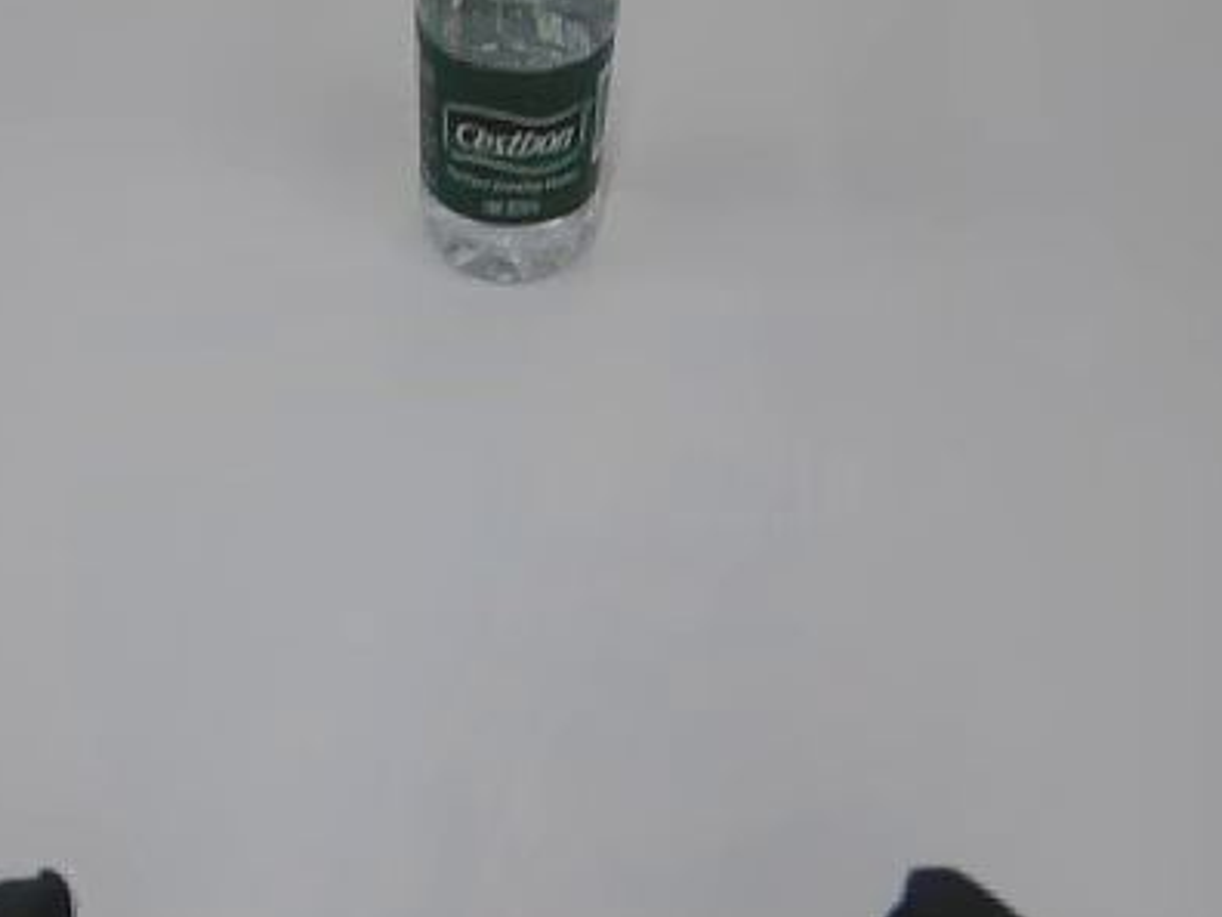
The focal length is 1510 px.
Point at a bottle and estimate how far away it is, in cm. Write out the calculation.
Pixel: (519, 106)
Endpoints: (418, 101), (609, 101)
Apparent size = 609 - 418 = 191 px
Real size: about 5.3 cm
Distance = focal length * real size / apparent size = 1510 * 5.3 / 191 = 41.9 cm
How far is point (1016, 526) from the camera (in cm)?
41.4
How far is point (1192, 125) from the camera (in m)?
0.51
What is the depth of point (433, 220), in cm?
45.7
